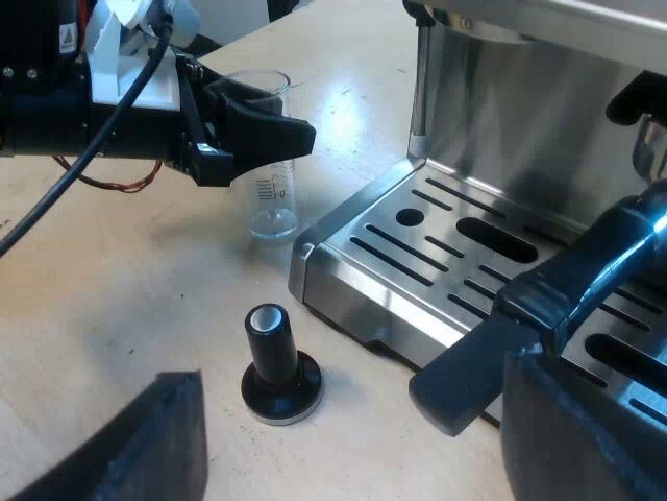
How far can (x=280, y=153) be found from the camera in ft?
1.407

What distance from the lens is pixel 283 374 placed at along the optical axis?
373mm

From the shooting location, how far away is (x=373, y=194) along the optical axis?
449 mm

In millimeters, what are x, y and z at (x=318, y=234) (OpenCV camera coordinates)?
(-16, -19, 423)

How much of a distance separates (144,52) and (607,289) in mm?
297

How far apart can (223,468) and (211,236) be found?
0.205m

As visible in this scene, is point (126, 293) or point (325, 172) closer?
point (126, 293)

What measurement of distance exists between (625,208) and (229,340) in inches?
10.68

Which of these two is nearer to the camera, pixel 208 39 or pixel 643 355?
pixel 643 355

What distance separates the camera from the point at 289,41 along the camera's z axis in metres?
0.750

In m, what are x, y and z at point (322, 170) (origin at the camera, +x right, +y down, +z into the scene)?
(-0.018, -0.081, 0.565)

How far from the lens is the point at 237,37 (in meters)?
2.063

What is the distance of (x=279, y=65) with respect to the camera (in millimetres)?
709

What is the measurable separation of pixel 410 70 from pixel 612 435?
0.640 meters

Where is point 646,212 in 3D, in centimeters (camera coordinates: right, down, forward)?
(12.0, -2.0, 25.5)

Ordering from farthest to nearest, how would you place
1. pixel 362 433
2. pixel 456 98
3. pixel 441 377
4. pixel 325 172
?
pixel 325 172 > pixel 456 98 > pixel 362 433 > pixel 441 377

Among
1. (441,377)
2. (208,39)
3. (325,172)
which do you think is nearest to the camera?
(441,377)

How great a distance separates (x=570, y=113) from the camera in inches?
14.32

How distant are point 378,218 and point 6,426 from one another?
10.60 inches

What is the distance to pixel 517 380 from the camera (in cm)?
11.0

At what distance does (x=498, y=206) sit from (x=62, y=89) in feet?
0.908

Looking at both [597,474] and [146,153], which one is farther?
[146,153]

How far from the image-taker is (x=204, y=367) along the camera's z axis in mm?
420
